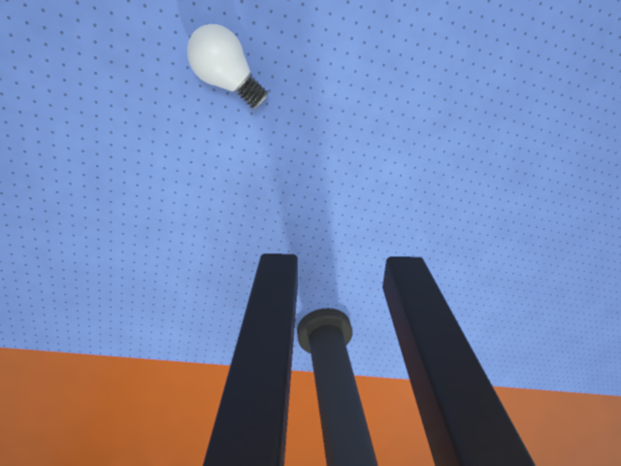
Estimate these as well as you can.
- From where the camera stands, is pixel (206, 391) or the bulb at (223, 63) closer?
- The bulb at (223, 63)
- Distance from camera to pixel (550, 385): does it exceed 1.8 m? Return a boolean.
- False
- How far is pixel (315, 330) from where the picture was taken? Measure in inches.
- 21.1 in
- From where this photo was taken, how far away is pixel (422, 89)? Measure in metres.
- 0.392 m
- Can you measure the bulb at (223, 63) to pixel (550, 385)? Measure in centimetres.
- 88.6 cm
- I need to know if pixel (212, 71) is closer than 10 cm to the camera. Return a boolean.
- False
